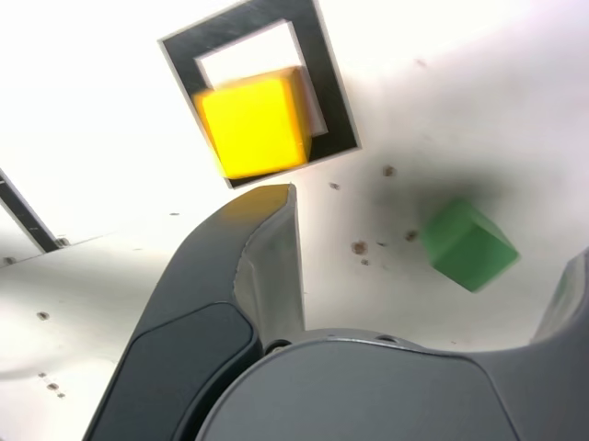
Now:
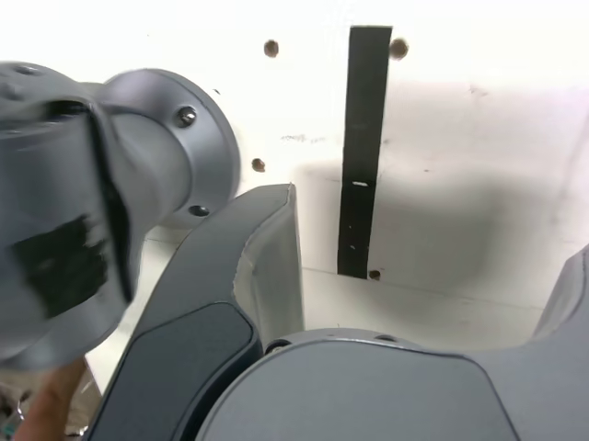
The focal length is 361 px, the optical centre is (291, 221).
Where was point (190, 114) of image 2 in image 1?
out of view
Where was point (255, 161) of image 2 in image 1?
out of view
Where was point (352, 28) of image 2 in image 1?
out of view
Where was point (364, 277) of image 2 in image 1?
[59, 246]
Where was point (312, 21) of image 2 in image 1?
out of view
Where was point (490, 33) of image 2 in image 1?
out of view
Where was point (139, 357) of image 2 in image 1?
on the gripper
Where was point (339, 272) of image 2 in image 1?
[44, 251]
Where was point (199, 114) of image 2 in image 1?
out of view
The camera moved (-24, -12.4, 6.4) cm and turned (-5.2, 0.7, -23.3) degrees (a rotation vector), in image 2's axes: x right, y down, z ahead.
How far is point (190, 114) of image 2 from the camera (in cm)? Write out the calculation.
Same point in image 1: out of view, so can't triangulate
Estimated depth ≈ 20.4 cm
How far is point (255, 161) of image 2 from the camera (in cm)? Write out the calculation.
Same point in image 1: out of view, so can't triangulate
Estimated depth ≈ 22.1 cm
